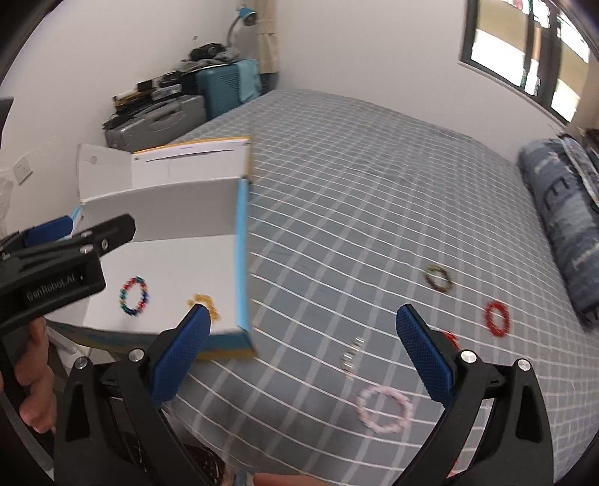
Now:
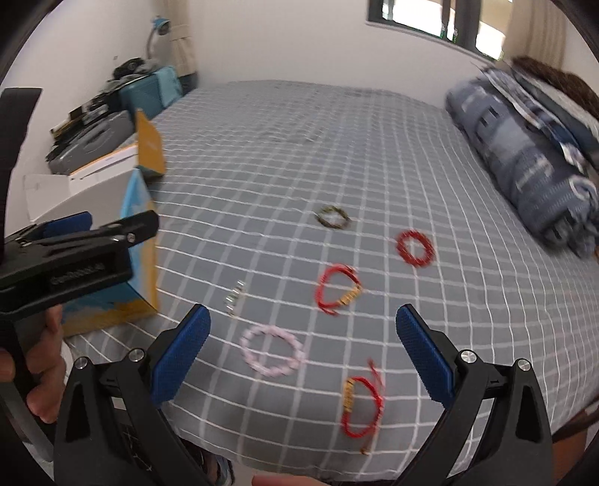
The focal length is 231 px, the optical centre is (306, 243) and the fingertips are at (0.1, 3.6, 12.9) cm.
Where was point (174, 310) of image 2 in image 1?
[279, 357]
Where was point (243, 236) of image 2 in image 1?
[359, 285]
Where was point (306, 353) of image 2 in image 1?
[413, 412]
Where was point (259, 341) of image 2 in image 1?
[373, 401]
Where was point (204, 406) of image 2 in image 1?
[309, 461]
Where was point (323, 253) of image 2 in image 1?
[432, 316]
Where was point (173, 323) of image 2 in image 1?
[277, 373]
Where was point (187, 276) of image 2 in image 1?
[296, 320]
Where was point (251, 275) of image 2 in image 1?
[369, 332]
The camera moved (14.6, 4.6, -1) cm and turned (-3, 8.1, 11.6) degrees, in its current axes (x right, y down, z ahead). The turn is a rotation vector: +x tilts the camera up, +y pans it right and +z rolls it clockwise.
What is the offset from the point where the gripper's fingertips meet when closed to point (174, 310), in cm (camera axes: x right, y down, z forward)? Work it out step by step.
Same point in image 1: (279, 357)
Lens distortion: too large to triangulate
Depth by eye ≈ 28.3 cm
Right of the camera ≈ -19.0 cm
Down from the camera ≈ 9.6 cm
From the fingertips = (right, down, depth) − fingertips = (-19.0, 9.6, 28.3) − (0.1, 3.6, 12.9) = (-19.1, 6.0, 15.4) cm
Would closing now pinch that exact spot? no
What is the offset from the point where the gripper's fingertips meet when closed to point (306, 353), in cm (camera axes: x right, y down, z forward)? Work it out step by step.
Same point in image 1: (413, 412)
Lens distortion: too large to triangulate
Depth by eye ≈ 25.6 cm
Right of the camera ≈ 0.1 cm
Down from the camera ≈ 13.2 cm
From the fingertips = (right, down, depth) − fingertips = (0.1, 13.2, 25.6) − (0.1, 3.6, 12.9) = (0.0, 9.6, 12.7) cm
Would closing now pinch that exact spot? no
